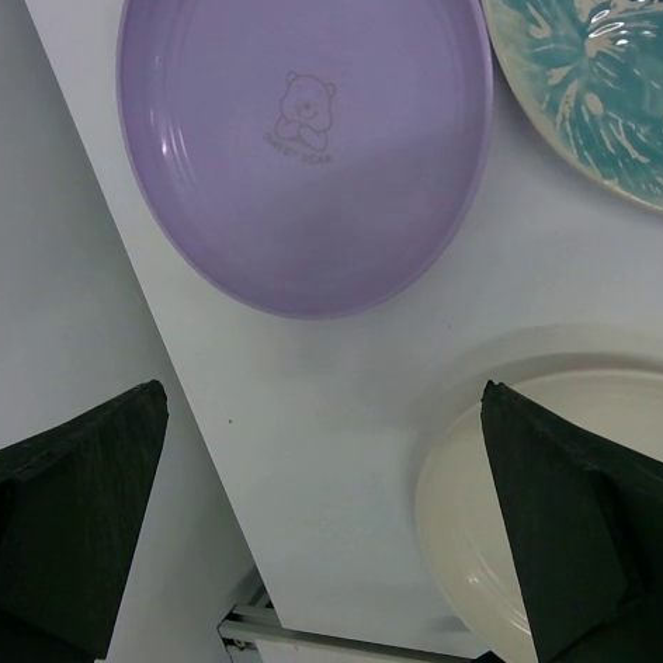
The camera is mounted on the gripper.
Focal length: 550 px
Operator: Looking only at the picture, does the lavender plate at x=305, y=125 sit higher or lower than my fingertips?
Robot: In the picture, the lavender plate at x=305, y=125 appears higher than the fingertips.
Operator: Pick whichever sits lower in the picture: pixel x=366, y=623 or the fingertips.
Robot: In the picture, pixel x=366, y=623 appears lower than the fingertips.
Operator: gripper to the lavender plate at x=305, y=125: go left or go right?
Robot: Going by the photo, left.
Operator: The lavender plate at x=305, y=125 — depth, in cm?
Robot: Depth: 27.6 centimetres.
